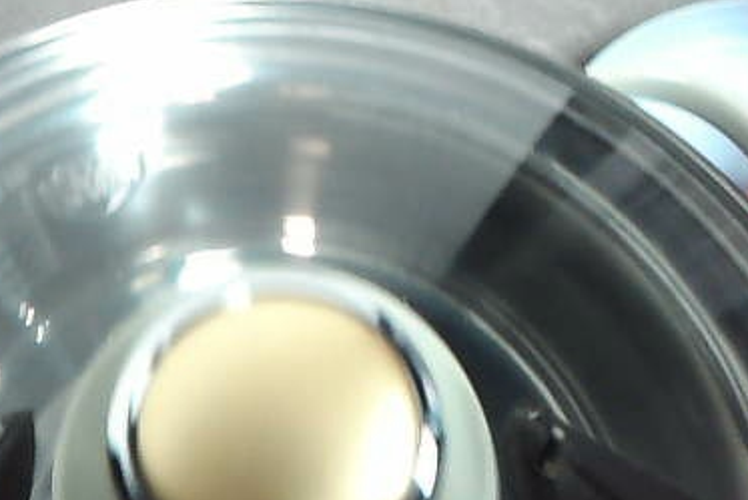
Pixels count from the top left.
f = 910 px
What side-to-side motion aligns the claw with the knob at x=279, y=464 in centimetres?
Right by 0.1 cm
